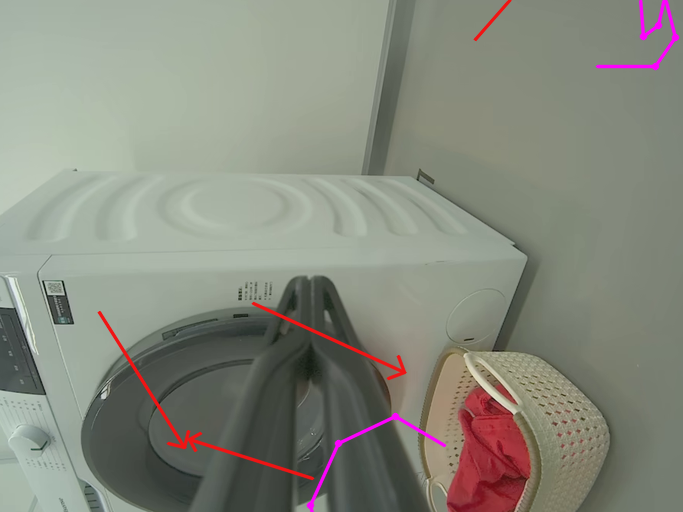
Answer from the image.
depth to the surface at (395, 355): 0.59m
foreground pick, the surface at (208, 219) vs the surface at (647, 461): the surface at (647, 461)
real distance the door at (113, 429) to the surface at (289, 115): 0.84m
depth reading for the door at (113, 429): 0.50m
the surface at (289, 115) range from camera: 1.02m
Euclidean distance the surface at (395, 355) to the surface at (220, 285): 0.29m
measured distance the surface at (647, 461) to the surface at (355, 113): 0.92m
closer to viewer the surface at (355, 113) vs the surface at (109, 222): the surface at (109, 222)
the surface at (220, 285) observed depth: 0.49m
